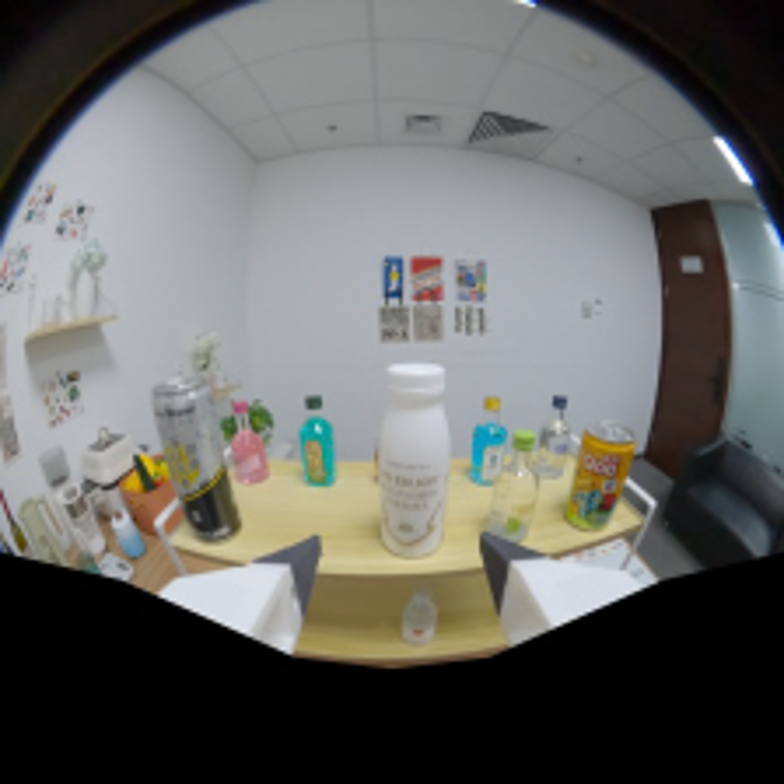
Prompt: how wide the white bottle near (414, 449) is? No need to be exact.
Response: 0.05 m

